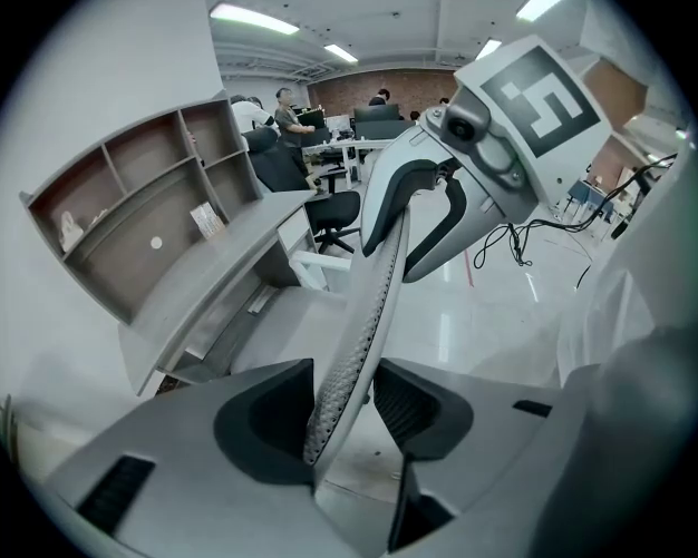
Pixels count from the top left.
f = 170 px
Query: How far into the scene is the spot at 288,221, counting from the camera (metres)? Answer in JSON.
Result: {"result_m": 0.69}
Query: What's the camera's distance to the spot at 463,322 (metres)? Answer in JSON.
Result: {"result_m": 0.94}
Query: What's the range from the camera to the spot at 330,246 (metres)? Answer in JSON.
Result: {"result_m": 1.65}
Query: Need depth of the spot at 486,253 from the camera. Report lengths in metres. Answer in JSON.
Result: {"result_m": 1.30}
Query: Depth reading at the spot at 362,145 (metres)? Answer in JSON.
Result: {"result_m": 2.05}
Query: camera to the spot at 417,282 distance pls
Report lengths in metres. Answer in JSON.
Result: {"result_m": 1.22}
